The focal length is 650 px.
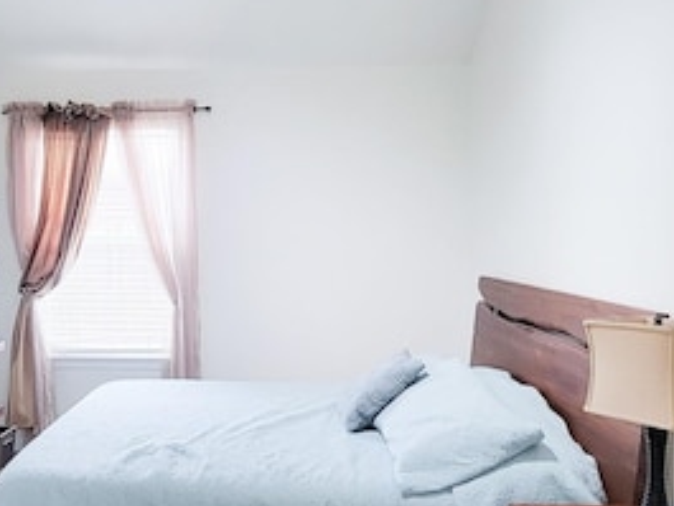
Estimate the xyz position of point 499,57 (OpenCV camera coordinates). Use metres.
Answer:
(0.84, -1.06, 3.68)

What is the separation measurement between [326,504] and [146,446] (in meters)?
0.69

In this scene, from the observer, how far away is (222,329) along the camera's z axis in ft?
13.9

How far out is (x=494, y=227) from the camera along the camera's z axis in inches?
151

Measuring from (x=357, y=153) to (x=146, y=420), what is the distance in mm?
2305

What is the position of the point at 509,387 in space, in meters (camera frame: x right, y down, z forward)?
(0.64, 0.52, 2.64)

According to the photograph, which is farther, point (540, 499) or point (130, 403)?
point (130, 403)

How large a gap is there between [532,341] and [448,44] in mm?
2111

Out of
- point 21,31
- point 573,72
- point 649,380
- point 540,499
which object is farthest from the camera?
point 21,31

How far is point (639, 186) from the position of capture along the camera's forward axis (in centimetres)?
227

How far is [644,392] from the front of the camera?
156 cm

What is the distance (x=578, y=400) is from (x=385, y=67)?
258 cm

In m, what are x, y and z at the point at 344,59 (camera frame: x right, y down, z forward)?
(0.01, -1.23, 4.20)

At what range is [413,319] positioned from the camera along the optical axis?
4329 mm

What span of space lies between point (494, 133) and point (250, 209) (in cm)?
154

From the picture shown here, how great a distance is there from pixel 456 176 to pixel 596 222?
180cm

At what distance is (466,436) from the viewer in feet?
7.23

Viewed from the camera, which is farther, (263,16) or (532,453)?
(263,16)

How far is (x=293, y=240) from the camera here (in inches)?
168

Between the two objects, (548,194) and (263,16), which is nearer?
(548,194)

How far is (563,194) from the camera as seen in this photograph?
114 inches

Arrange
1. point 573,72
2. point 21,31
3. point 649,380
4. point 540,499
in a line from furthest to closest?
1. point 21,31
2. point 573,72
3. point 540,499
4. point 649,380

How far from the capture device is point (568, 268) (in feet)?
9.25
